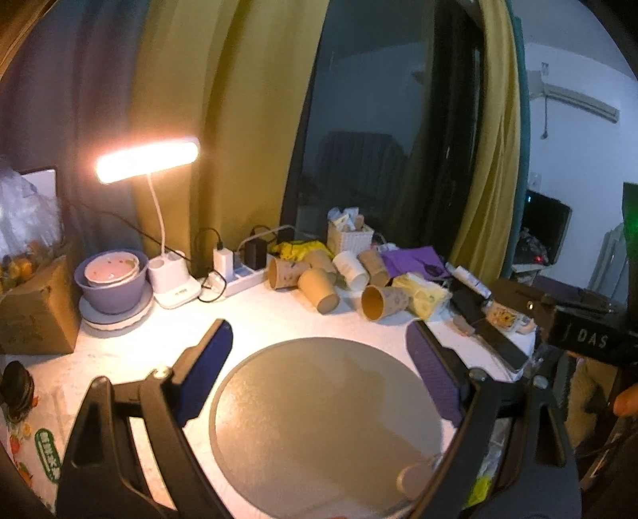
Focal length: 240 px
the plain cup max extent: 10.0 cm
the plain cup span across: 6.3 cm
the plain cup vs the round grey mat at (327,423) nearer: the round grey mat
